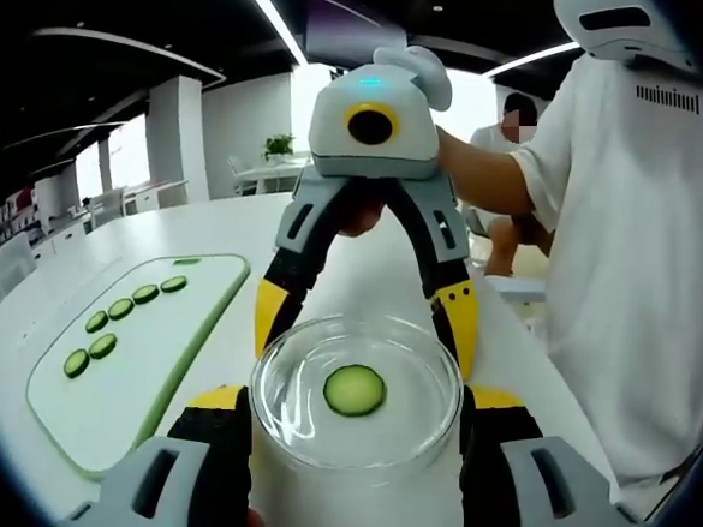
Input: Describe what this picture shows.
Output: Two grippers hold a clear round dish with a cucumber slice in it over a white table, beside a cutting board with more slices, while a person in a white shirt stands at the right.
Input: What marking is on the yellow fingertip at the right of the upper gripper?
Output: It has a few small dark dots on it.
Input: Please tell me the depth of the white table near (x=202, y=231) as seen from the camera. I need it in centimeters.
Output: 41.6
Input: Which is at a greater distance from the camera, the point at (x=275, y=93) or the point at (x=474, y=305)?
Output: point at (x=275, y=93)
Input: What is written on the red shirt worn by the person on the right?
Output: The shirt worn by the person on the right is white, not red.
